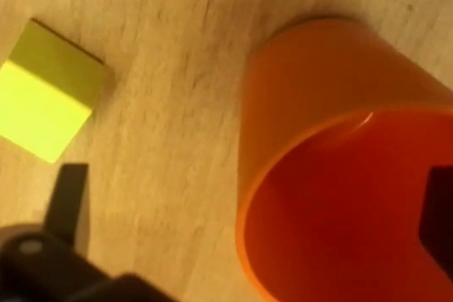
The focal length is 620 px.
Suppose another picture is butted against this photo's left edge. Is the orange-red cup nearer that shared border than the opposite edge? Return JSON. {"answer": "no"}
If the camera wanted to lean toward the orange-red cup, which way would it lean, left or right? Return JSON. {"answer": "right"}
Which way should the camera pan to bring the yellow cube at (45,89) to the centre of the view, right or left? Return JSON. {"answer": "left"}
